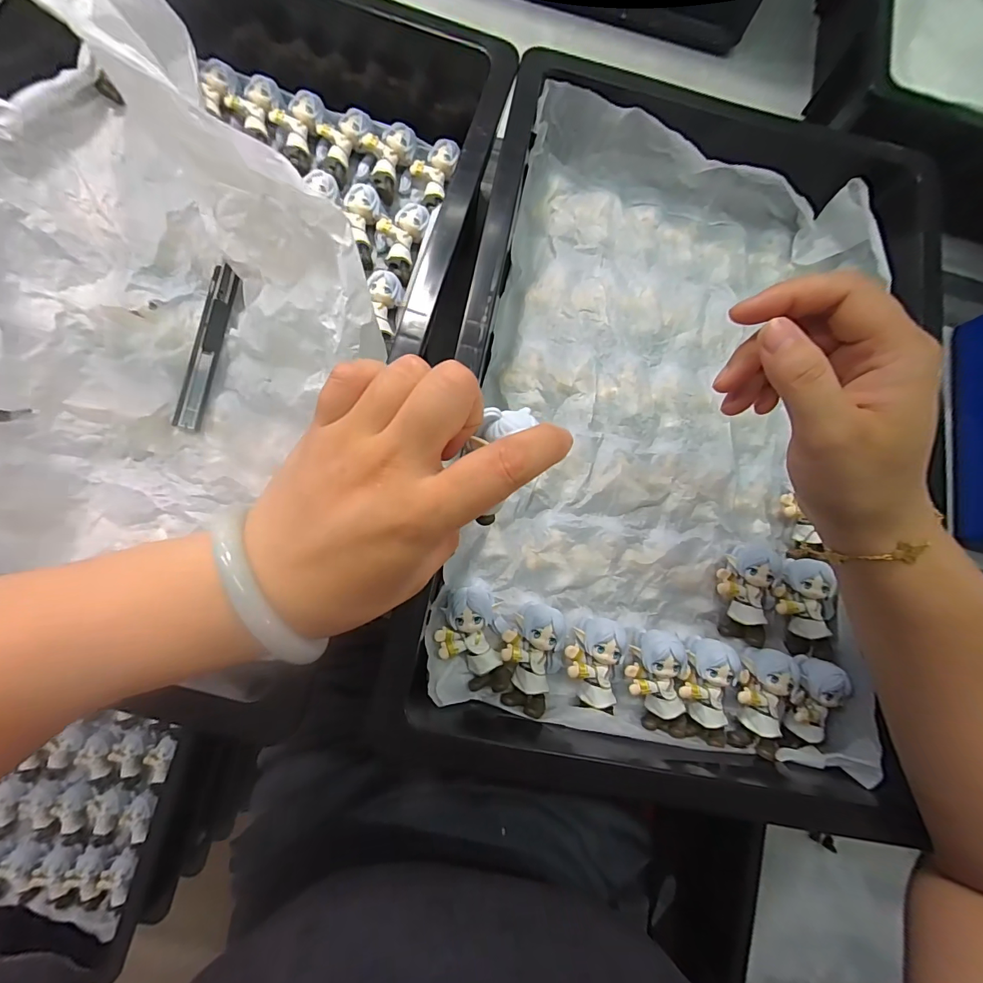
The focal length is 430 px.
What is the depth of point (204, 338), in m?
0.277
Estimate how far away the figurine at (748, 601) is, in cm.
29.2
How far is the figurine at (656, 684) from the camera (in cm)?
27.1
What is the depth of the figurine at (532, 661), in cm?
26.7
